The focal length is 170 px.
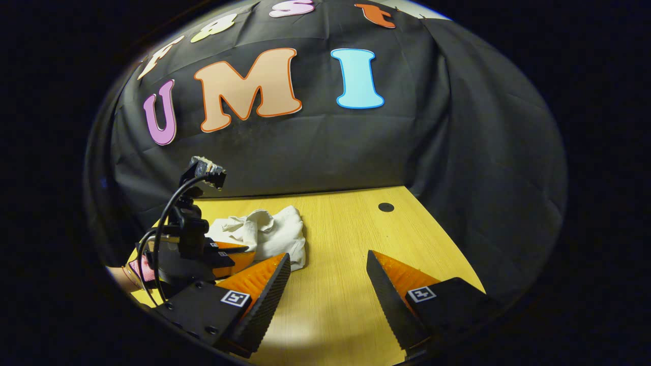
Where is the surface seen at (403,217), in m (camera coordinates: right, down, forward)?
(0.253, 0.110, 0.479)

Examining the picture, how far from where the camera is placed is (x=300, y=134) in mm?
512

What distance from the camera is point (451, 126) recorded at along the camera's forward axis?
1.641 ft

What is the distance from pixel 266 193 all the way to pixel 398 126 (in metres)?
0.594

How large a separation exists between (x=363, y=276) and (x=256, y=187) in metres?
0.524

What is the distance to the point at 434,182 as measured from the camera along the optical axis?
64.3cm

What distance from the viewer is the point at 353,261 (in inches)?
13.90

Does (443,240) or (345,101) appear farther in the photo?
(345,101)

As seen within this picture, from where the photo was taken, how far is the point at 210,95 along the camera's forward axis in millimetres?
373

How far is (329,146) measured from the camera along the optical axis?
0.544 meters

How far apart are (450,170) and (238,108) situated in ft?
2.966

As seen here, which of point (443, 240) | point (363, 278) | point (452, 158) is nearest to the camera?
point (363, 278)

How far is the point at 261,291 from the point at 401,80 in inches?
28.03

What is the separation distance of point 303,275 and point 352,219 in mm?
251

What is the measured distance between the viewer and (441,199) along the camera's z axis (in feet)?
2.185

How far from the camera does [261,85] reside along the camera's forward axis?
1.315ft

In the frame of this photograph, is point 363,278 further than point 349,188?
No

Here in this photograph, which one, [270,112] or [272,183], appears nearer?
[270,112]

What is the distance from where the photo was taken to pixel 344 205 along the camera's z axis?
0.570 m

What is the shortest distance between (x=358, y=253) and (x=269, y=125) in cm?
51.3

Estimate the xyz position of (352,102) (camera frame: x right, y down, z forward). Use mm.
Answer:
(89, -324, 473)

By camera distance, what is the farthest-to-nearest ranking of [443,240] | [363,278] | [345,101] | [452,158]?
[452,158]
[345,101]
[443,240]
[363,278]

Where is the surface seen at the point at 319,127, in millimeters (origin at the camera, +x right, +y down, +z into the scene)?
(-22, -226, 507)
